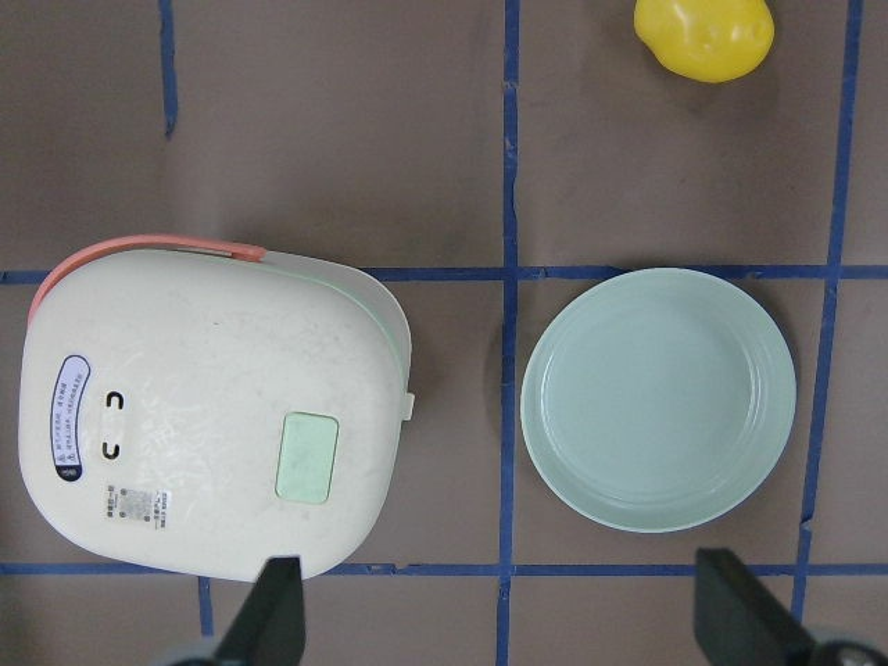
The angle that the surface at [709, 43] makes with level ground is 25°.
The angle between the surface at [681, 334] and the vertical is 87°.
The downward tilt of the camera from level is 80°.
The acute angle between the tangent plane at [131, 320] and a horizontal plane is 9°.
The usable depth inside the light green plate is 1.3 centimeters.
